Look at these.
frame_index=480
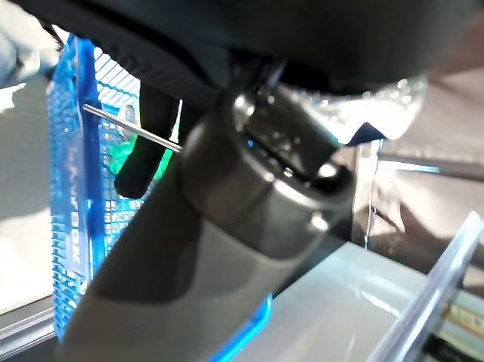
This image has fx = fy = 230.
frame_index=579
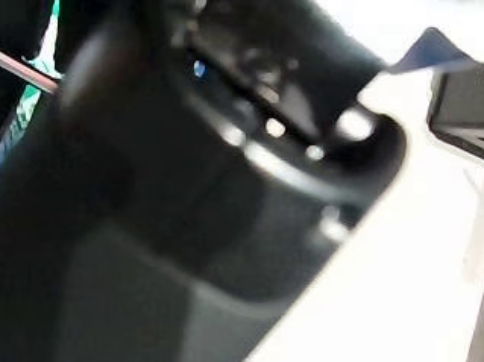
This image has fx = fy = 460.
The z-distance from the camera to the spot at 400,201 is 99.4 centimetres.
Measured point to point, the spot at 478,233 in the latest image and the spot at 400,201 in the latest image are 32.2 centimetres apart.
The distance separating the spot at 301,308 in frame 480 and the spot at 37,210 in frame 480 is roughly 79.2 centimetres.
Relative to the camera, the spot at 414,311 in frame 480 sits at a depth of 42.9 centimetres.
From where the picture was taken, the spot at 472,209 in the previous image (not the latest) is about 91.4 centimetres away.
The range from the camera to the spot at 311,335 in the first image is 69.4 centimetres.
